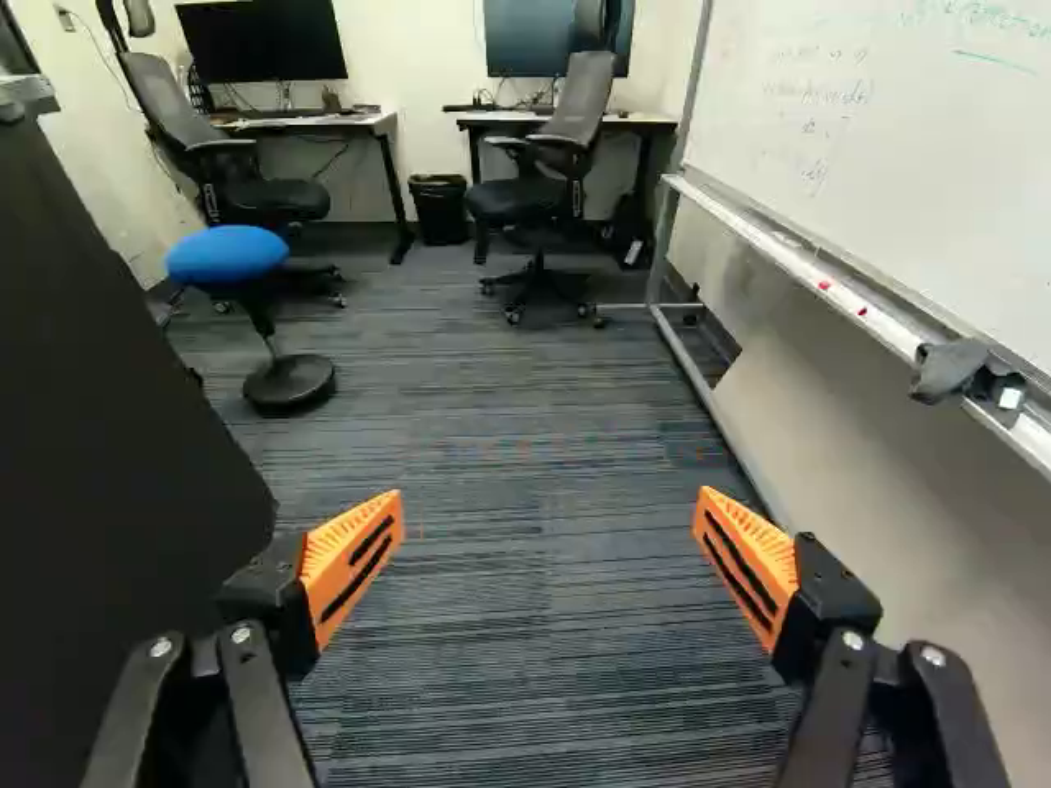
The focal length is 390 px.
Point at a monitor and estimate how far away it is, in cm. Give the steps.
Location: (257, 40)
Edges: (187, 43), (338, 38)
Span in pixels = √((338 - 187)² + (43 - 38)²) = 151 px
Real span ≈ 81.4 cm
Depth = focal length · real span / span in pixels = 390 · 81.4 / 151 = 210.2 cm
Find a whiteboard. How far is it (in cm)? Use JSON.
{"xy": [884, 123], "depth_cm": 66.5}
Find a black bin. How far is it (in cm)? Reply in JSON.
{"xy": [436, 192], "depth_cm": 256.4}
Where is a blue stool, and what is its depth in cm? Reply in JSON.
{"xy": [227, 261], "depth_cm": 107.0}
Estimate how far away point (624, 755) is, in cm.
73.6
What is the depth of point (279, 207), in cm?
166.0
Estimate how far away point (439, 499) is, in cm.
116.8
